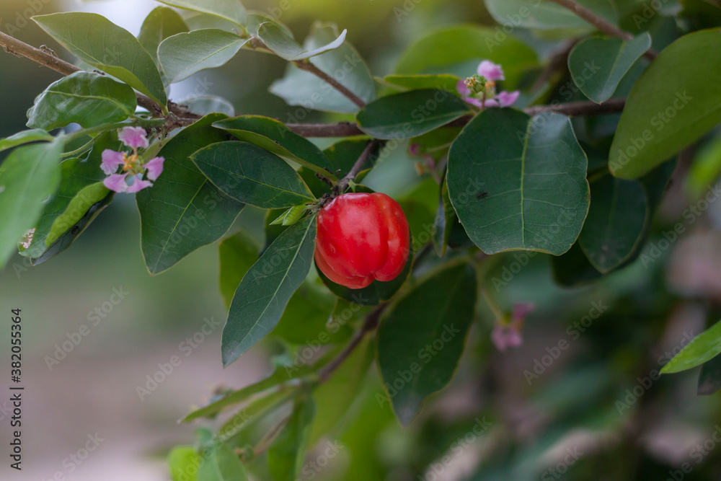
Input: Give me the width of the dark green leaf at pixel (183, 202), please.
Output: 22 mm
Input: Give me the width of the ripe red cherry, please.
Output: 22 mm
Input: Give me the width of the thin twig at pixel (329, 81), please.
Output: 2 mm
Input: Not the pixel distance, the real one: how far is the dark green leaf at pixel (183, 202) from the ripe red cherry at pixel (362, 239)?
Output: 41 mm
